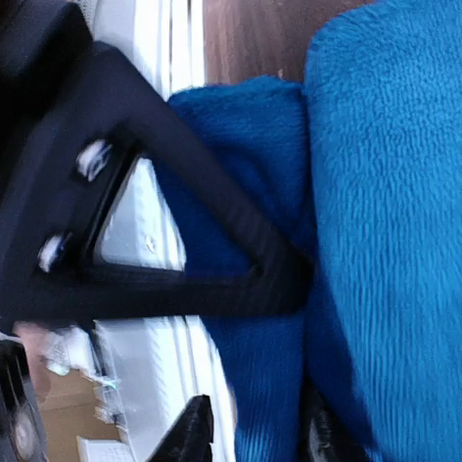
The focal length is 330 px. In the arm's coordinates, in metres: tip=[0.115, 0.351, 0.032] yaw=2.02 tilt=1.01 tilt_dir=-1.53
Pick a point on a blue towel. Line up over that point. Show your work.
Blue towel: at (427, 332)
Going straight down, the gripper lands at: (257, 410)
Offset right in the picture ≈ 0.044 m
Offset up in the picture ≈ 0.036 m
Picture right, in the arm's axes = (cos(yaw), sin(yaw)) = (cos(2.02), sin(2.02)) = (-0.434, 0.901)
Picture up, in the arm's axes = (-sin(yaw), cos(yaw)) = (-0.901, -0.434)
Move = offset right * picture right + offset up * picture up = 0.044 * (-0.434, 0.901) + 0.036 * (-0.901, -0.434) = (-0.052, 0.024) m
New position = tip + move = (0.115, 0.351) + (-0.052, 0.024) = (0.063, 0.375) m
Distance to move = sqrt((-0.052)^2 + 0.024^2) = 0.057 m
Lined up already (within 0.02 m)? 0.057 >= 0.02, so no
